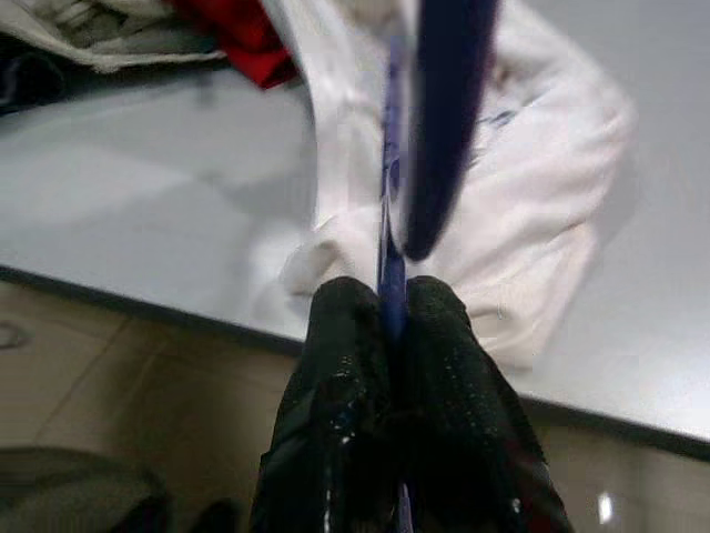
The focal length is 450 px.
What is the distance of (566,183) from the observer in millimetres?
199

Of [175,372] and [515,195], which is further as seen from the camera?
[175,372]

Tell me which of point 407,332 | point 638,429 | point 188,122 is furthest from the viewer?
point 188,122

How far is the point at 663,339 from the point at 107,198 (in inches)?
10.90

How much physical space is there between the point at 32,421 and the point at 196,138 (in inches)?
36.21

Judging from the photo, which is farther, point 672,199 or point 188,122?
point 188,122

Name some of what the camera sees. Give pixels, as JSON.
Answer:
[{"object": "purple wire", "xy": [386, 239]}]

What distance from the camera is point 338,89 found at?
223 millimetres

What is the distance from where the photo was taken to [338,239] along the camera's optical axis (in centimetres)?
17.8

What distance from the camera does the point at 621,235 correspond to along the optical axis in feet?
0.679

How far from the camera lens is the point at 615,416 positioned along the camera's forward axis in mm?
157

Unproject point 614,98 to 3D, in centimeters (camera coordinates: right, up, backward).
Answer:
(13.9, 9.0, -23.1)

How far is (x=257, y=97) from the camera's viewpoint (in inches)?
11.82

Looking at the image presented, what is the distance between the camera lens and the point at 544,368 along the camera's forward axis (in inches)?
6.58

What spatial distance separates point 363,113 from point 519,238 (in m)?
0.098

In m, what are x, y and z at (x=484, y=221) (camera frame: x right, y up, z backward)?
(0.055, 0.019, -0.185)

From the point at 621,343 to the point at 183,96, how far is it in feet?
0.984

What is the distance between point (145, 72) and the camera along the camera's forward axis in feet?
1.085
